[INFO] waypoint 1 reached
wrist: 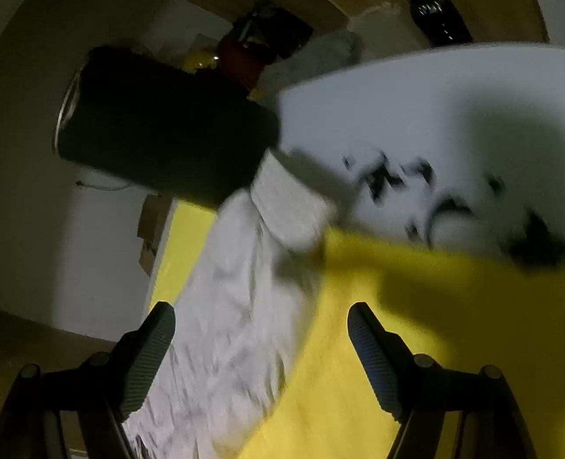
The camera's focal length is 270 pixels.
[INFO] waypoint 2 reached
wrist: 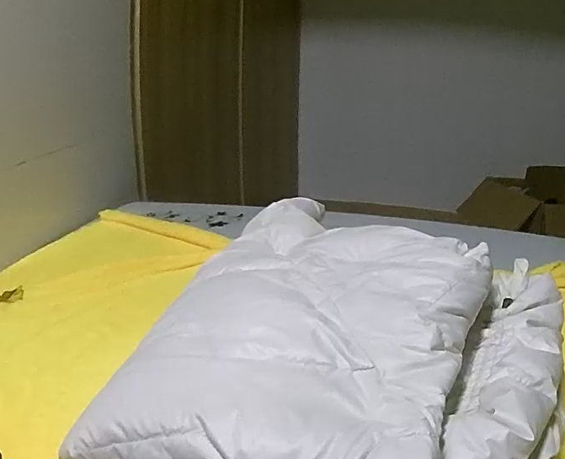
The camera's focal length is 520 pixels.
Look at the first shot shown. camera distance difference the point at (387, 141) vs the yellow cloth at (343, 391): 1.2 in
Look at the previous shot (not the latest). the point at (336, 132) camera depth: 8.5 in
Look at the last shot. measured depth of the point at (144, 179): 47.9 in
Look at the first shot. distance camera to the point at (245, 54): 53.4 in
